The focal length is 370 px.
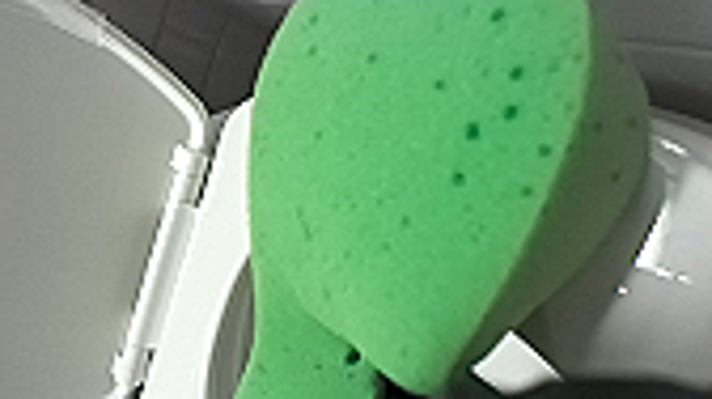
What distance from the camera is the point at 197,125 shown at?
0.295 m

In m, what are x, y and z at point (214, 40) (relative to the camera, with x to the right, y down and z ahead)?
(-0.185, -0.228, 0.517)

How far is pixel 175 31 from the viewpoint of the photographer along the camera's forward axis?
48.7 cm

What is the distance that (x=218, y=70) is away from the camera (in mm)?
533

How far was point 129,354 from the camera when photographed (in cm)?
30.3

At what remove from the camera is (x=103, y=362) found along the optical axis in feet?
1.036

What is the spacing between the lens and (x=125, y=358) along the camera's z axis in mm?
304

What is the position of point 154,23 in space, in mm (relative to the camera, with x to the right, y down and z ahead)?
(-244, -229, 470)

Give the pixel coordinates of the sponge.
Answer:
(425, 184)

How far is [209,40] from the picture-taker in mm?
513

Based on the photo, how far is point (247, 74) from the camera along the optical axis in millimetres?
553

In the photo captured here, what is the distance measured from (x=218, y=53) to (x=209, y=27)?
1.33 inches
